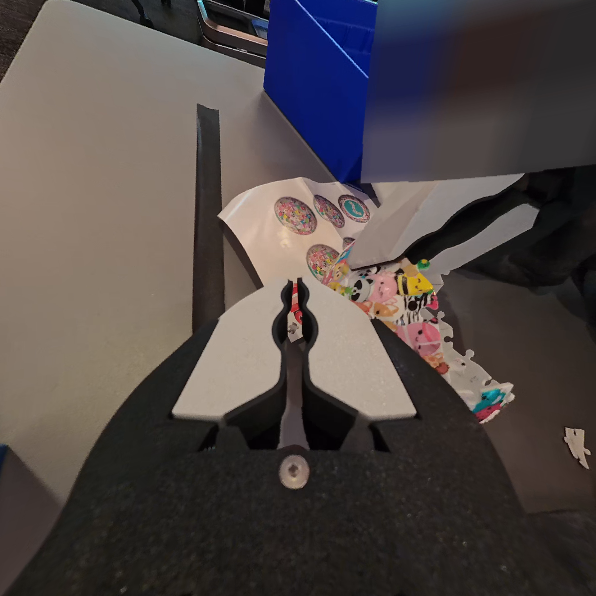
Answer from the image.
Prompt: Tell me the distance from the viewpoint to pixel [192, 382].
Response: 7.1cm.

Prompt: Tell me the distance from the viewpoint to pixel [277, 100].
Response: 34.1cm.

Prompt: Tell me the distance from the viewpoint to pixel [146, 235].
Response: 20.3cm.

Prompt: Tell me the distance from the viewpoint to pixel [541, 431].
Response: 25.9cm.

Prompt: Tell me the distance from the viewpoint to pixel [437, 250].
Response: 12.4cm.

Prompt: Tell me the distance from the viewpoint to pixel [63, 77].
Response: 24.2cm.

